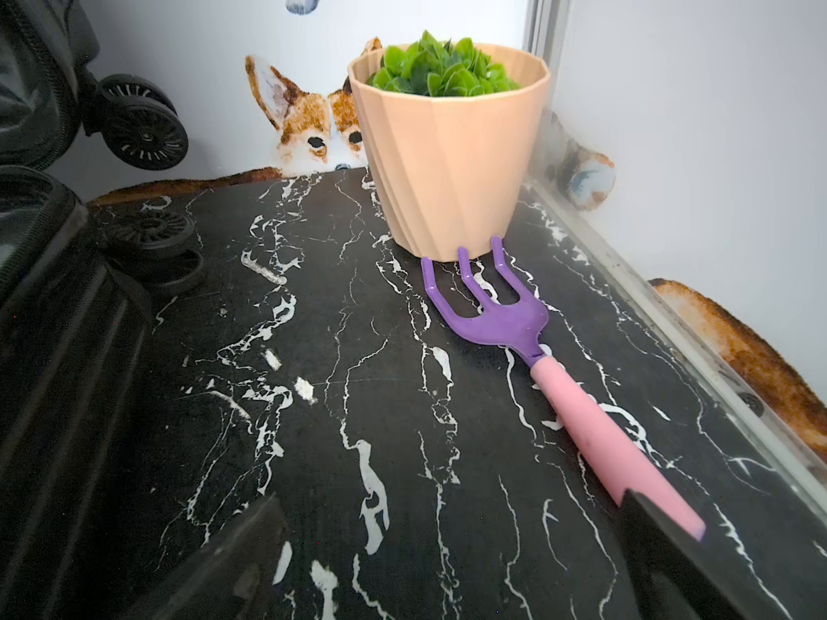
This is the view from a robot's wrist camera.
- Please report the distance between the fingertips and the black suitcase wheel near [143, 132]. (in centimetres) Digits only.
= 34.4
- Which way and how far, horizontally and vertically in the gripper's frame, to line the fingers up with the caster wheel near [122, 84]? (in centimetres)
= 24.5 left and 11.4 up
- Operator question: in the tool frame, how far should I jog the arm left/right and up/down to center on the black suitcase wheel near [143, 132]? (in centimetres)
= 24.0 left and 8.5 up
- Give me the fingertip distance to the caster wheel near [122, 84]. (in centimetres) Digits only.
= 35.7
